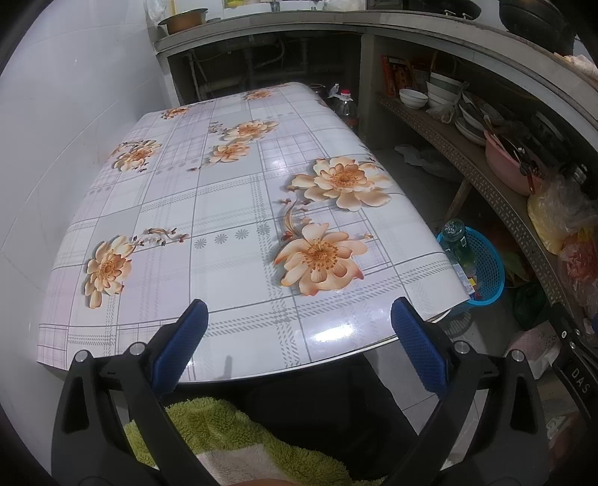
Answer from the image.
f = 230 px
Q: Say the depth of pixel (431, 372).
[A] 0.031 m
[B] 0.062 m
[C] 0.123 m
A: B
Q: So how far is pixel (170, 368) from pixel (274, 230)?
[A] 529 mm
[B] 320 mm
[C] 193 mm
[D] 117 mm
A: C
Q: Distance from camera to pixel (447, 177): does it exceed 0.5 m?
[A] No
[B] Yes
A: B
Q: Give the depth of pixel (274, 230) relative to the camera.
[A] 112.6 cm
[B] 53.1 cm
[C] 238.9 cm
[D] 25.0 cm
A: D
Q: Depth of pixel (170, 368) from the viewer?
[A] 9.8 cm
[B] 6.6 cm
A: B
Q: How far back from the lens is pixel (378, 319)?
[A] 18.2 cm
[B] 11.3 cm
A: A
